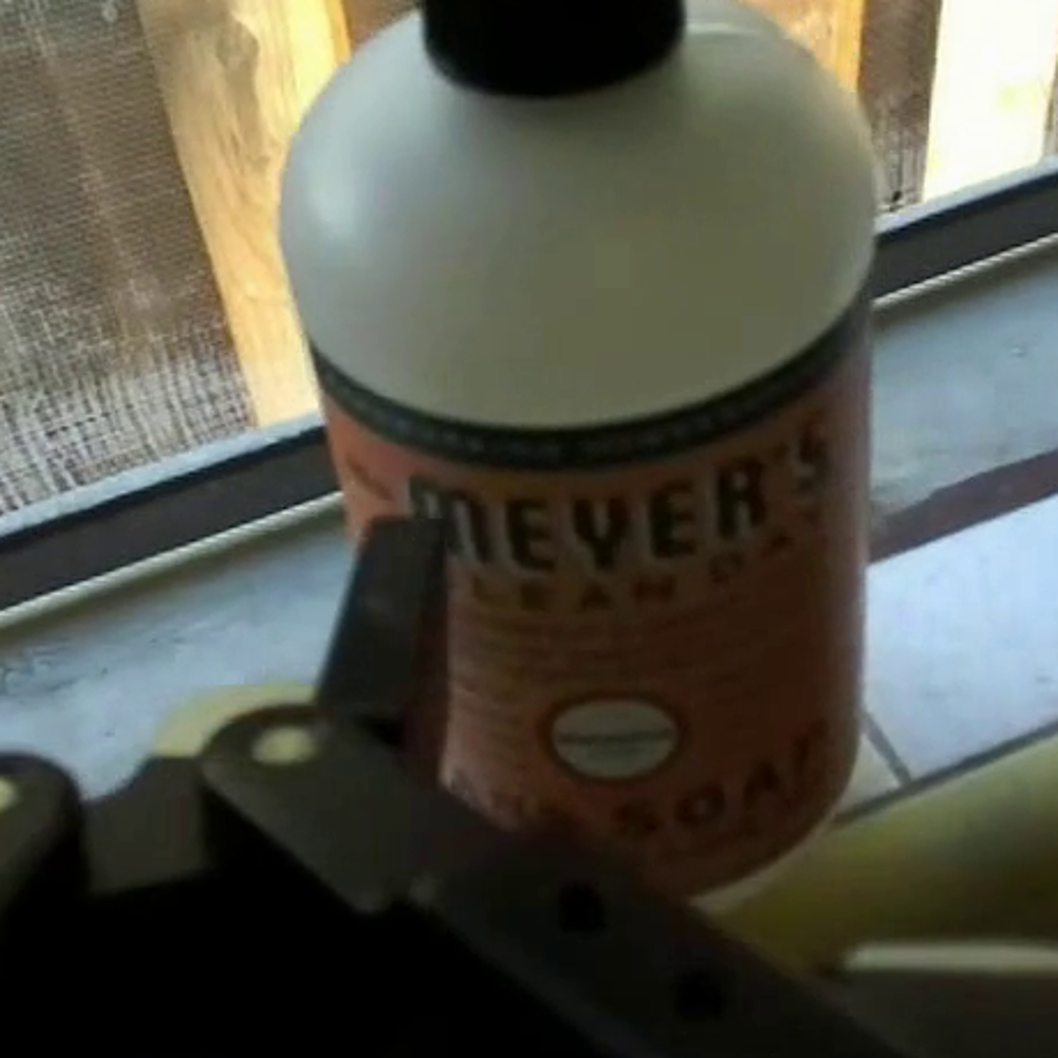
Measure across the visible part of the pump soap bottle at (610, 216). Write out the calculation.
True size: about 6.3 cm
Edges: (281, 208), (871, 224)
Size in pixels = sqrt((871 - 281)^2 + (224 - 208)^2) = 590 px
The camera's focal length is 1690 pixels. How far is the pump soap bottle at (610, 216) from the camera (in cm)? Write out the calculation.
Depth = focal length * true size / size in pixels = 1690 * 6.3 / 590 = 18.0 cm
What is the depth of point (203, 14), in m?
0.301
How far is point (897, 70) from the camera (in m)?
0.385
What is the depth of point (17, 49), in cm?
29.1
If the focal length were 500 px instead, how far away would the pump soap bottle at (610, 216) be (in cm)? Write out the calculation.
Depth = focal length * true size / size in pixels = 500 * 6.3 / 590 = 5.3 cm
